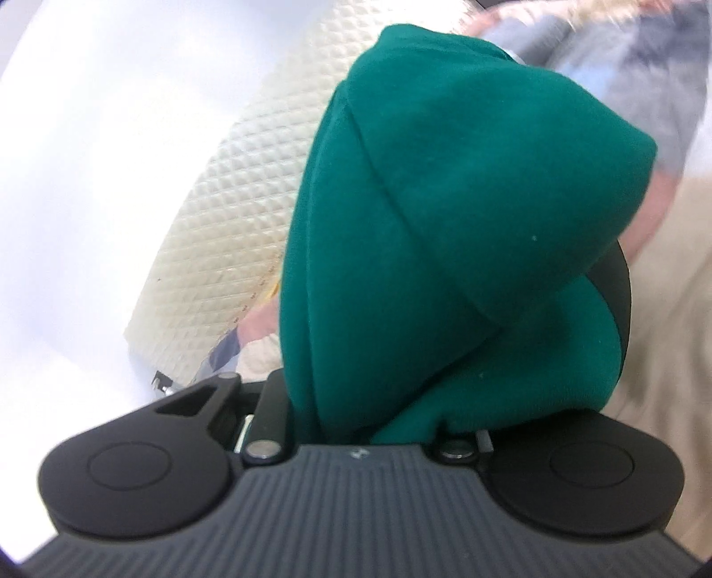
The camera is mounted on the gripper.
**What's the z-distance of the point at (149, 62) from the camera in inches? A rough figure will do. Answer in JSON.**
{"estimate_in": 33}

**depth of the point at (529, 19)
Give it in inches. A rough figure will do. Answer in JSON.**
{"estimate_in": 17}

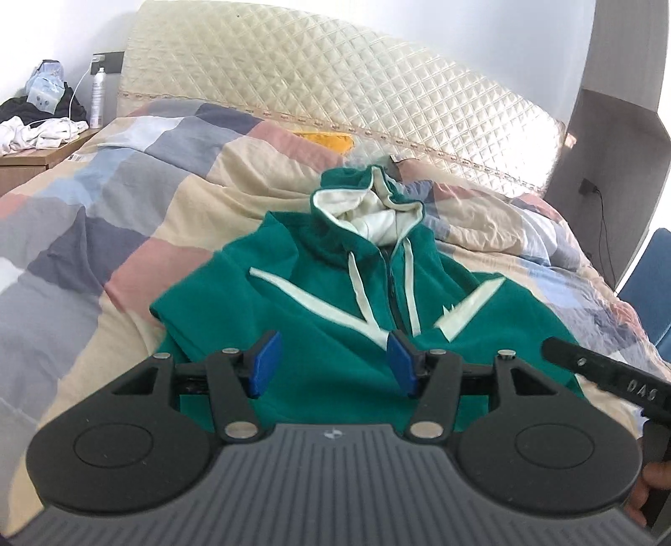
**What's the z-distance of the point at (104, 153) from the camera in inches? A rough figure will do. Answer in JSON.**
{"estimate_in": 22}

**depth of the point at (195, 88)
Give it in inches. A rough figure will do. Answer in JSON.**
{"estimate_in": 33}

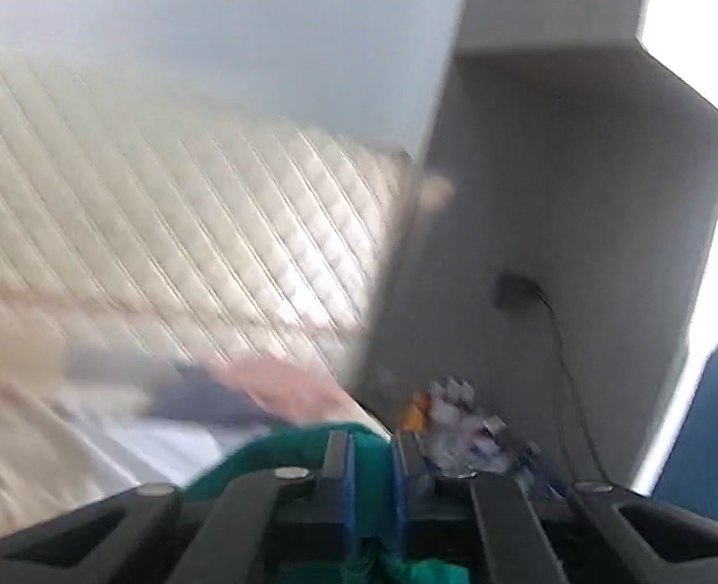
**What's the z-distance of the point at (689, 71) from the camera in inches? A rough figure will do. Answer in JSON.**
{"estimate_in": 35}

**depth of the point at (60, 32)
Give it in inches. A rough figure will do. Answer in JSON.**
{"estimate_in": 37}

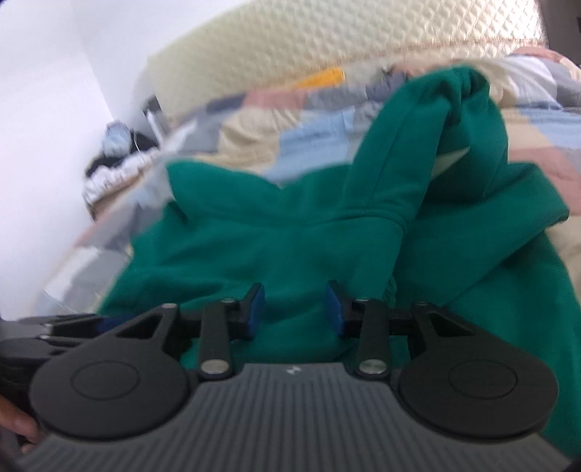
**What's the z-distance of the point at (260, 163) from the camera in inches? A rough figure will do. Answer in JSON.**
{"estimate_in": 24}

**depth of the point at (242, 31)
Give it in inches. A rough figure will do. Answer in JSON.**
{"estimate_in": 33}

